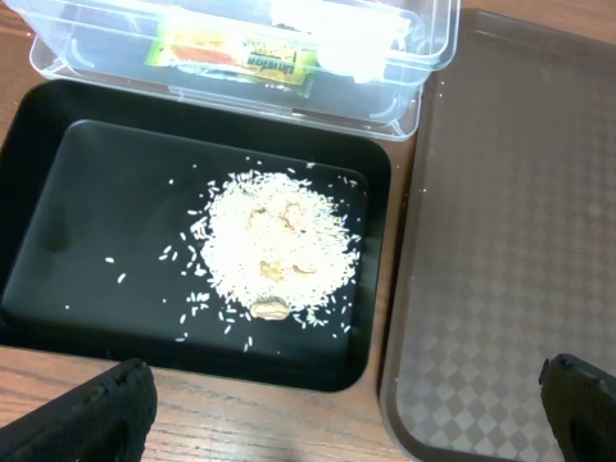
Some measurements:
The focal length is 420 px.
Seen from the camera, which is farther off, the point at 19,18 or the point at 91,235? The point at 19,18 lies farther out.
How far away from the viewer does the point at 392,111 sit? The camera is 34.9 centimetres from the point at 392,111.
Find the depth of the point at 607,51. It's about 39.5 centimetres away.
What's the z-distance of the point at 506,18 from the camera? It's about 39.1 centimetres away.
